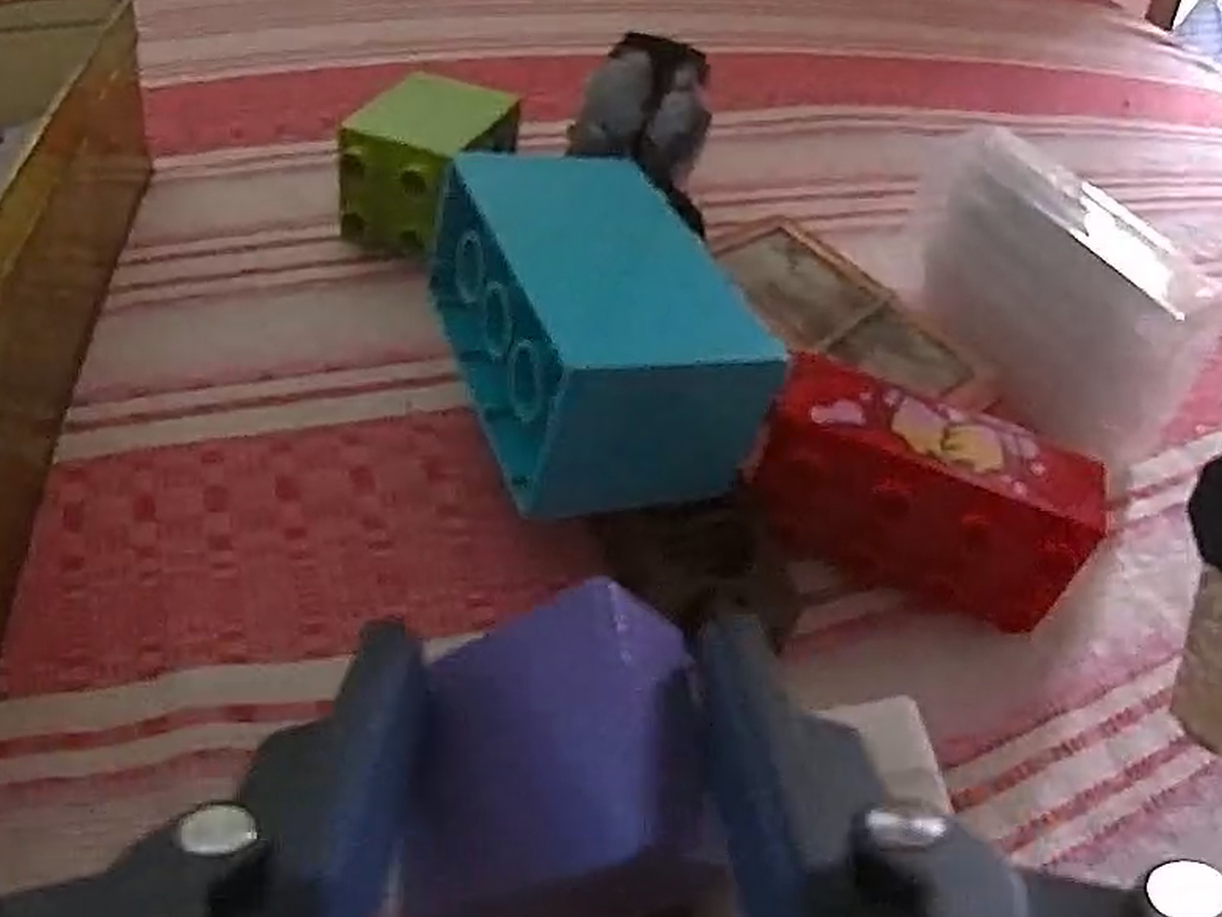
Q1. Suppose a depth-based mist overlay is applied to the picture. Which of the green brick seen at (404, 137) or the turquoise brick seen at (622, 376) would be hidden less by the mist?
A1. the turquoise brick

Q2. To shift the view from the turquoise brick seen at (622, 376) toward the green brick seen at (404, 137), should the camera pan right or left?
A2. left

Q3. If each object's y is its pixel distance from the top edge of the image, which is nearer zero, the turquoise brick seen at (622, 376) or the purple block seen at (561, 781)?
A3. the turquoise brick

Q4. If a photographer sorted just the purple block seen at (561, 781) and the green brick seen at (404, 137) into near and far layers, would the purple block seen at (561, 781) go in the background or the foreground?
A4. the foreground

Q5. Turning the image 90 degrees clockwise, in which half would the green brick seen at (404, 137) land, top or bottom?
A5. top

